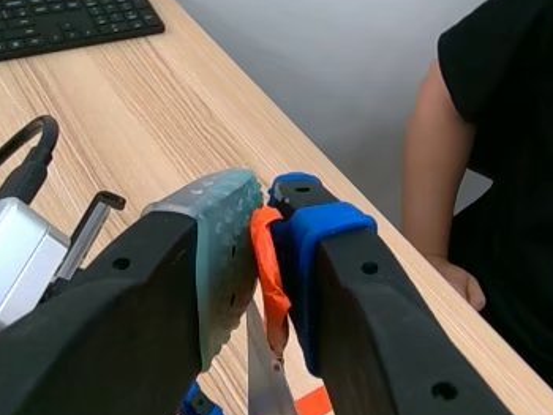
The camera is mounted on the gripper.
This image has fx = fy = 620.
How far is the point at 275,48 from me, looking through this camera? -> approximately 91.9 cm
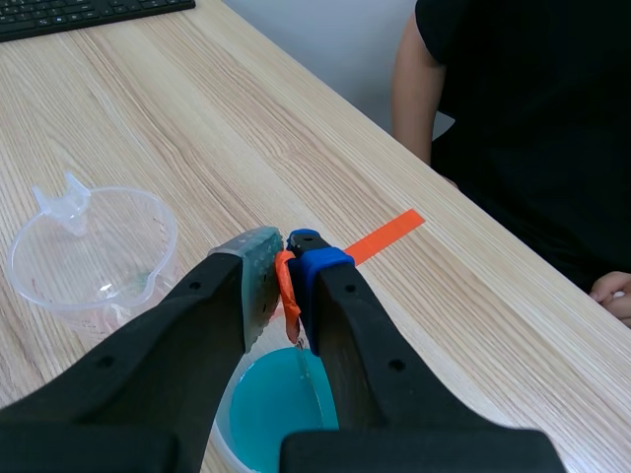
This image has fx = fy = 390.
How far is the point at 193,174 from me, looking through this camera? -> approximately 39.1 cm
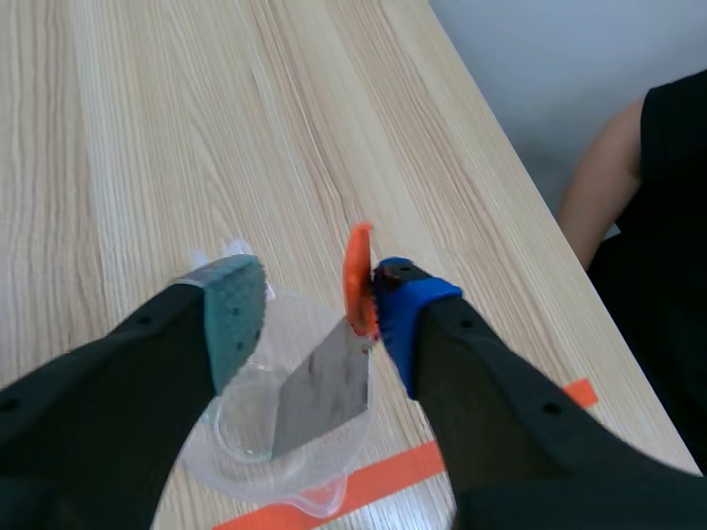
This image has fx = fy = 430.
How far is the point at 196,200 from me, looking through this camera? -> approximately 31.9 cm
